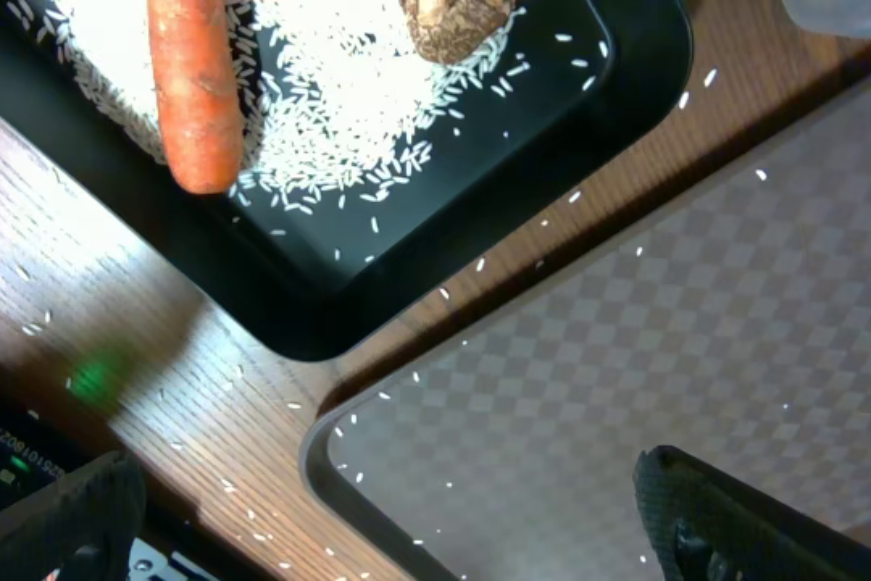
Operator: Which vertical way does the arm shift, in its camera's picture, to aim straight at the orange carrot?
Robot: up
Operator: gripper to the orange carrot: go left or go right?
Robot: left
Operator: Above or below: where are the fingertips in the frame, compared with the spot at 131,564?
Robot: above
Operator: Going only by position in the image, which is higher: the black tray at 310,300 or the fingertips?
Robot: the black tray at 310,300
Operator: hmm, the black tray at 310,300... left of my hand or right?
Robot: left
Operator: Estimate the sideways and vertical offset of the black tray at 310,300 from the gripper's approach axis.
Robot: 3.7 cm left / 3.8 cm down
